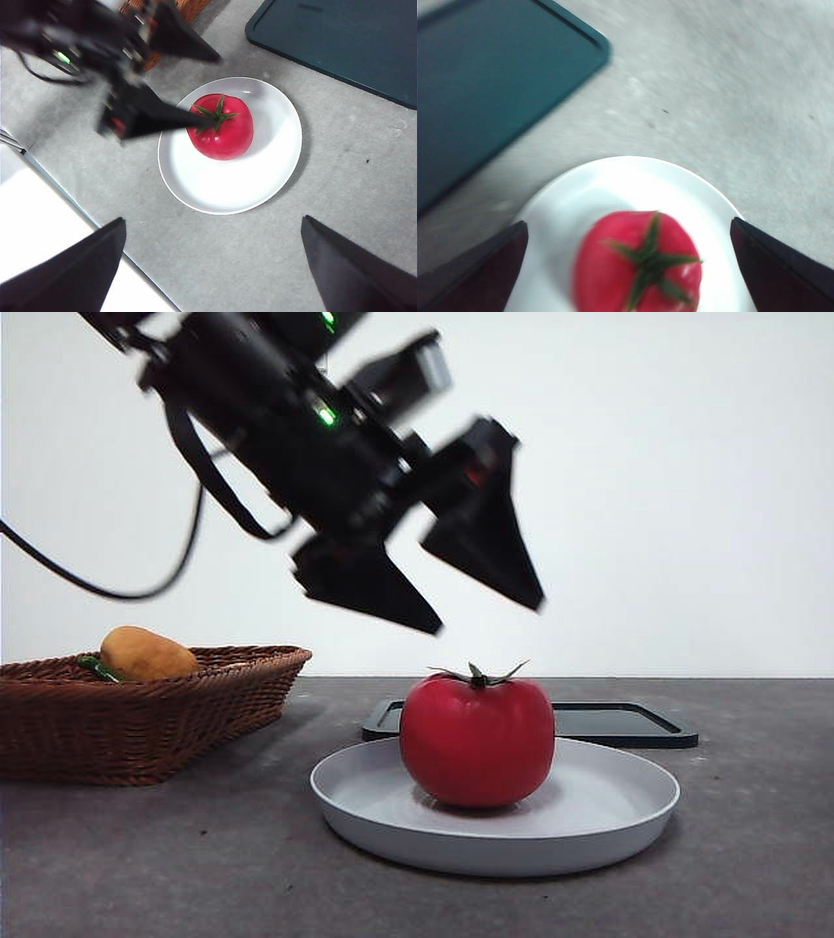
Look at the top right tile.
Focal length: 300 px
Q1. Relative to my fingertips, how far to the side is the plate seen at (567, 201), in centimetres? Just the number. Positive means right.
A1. -5.0

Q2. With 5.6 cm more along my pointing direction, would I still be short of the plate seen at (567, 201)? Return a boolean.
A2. true

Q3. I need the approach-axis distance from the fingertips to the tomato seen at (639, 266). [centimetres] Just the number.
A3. 1.9

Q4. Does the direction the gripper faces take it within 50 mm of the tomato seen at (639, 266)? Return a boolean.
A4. true

